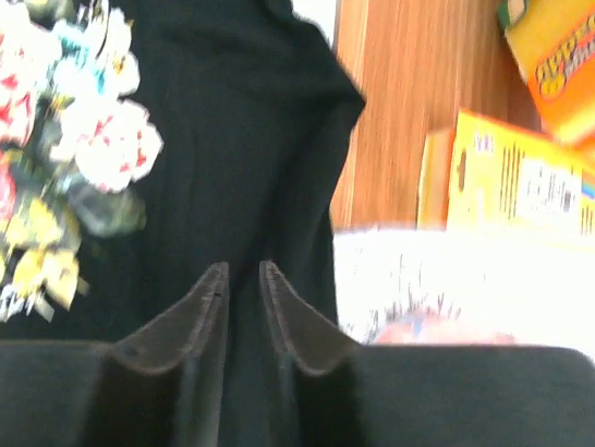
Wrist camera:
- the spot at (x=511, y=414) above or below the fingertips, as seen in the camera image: below
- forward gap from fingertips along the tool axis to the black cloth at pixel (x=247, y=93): 15.7 cm
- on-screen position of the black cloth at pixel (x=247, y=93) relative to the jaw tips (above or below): above
